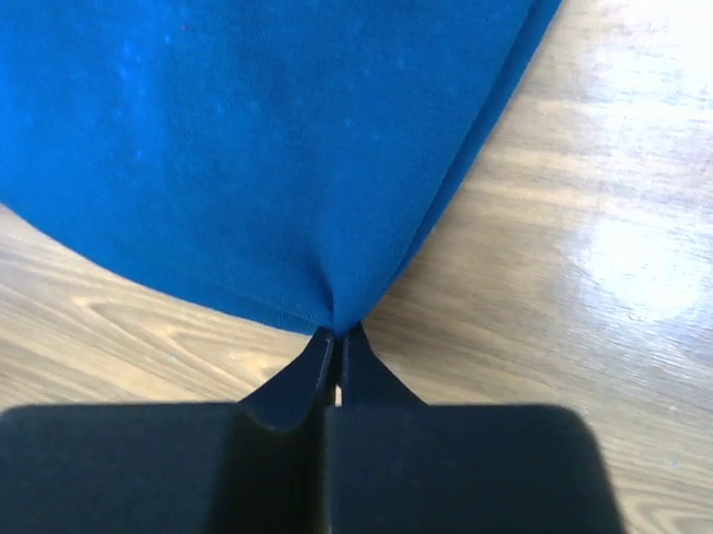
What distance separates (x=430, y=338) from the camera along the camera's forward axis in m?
0.146

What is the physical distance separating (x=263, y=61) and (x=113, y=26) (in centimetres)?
5.1

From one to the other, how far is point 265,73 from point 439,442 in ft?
0.363

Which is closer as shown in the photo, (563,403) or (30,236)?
(563,403)

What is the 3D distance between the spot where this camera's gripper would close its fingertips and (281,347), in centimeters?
3.4

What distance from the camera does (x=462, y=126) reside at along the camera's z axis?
4.31 inches

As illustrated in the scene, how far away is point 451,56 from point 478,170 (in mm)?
31

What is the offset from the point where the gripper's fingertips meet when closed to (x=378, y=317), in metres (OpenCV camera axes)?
(0.012, -0.003, 0.001)

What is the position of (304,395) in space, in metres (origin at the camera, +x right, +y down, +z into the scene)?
(-0.010, 0.024, 0.083)

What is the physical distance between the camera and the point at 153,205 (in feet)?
0.471

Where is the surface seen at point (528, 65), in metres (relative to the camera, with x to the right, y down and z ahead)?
(0.041, -0.050, 0.106)

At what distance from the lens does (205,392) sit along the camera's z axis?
0.196 meters

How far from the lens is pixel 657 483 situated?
14.0 centimetres

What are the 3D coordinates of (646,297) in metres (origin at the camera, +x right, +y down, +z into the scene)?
(0.079, 0.008, 0.118)

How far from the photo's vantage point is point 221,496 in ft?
0.105

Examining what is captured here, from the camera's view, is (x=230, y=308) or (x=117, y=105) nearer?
(x=117, y=105)

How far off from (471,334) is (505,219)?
39 millimetres

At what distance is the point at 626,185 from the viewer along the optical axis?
0.359 ft

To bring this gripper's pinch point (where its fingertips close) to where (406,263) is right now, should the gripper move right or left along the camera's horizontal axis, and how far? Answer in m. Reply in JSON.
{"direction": "right", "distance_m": 0.020}

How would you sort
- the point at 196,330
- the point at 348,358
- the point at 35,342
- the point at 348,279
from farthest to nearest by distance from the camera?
1. the point at 35,342
2. the point at 196,330
3. the point at 348,279
4. the point at 348,358

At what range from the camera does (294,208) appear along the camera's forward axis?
0.130m

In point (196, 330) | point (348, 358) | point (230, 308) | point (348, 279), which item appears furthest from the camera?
point (196, 330)

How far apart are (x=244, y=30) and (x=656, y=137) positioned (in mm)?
106

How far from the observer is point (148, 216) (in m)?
0.146

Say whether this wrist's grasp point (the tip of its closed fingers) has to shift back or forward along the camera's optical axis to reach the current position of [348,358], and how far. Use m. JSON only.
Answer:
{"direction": "back", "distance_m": 0.044}

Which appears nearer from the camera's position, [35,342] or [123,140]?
[123,140]

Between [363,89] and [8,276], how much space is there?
0.206m
